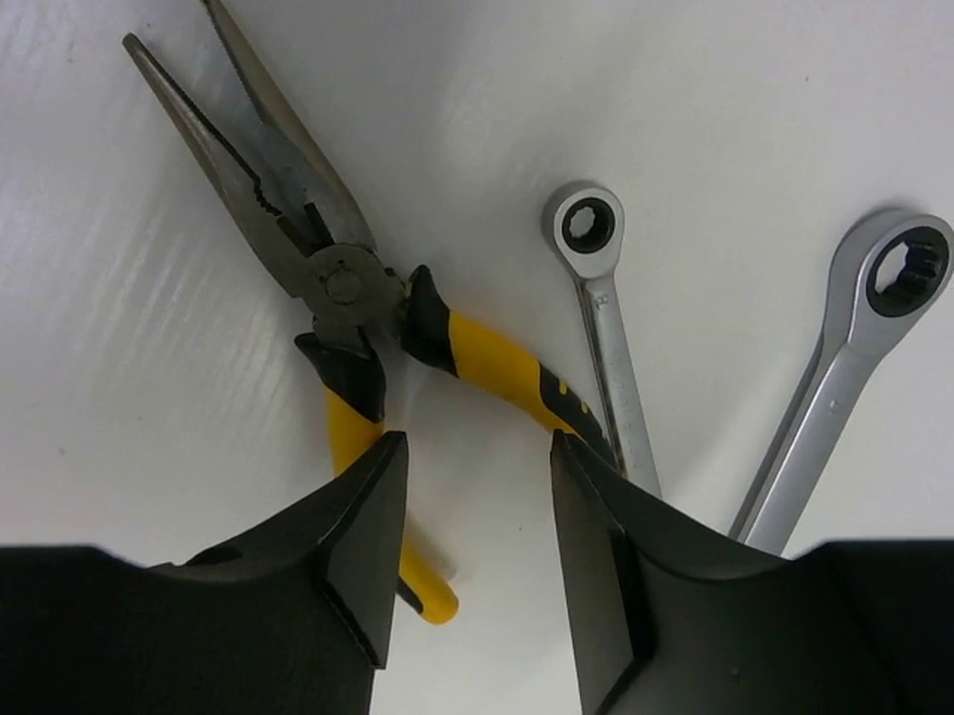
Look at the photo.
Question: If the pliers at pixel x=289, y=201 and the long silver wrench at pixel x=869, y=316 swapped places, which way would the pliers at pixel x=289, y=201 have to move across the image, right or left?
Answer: Right

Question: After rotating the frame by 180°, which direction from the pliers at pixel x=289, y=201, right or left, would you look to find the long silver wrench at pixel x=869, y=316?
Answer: Left

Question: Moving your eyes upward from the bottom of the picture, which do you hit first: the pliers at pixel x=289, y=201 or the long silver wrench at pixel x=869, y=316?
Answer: The long silver wrench

